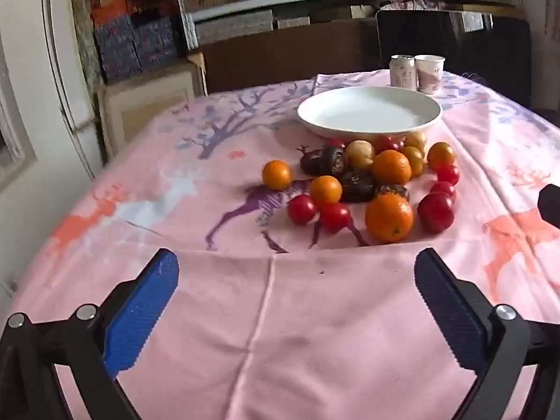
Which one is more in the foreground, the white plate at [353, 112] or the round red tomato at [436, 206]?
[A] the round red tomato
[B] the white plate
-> A
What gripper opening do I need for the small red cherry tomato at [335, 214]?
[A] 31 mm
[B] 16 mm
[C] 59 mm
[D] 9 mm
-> A
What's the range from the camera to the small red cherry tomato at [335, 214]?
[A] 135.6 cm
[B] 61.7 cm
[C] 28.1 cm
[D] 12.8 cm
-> C
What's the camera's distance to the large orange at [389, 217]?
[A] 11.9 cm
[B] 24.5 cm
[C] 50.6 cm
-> B
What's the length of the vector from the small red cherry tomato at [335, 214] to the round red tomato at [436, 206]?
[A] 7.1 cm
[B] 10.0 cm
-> B
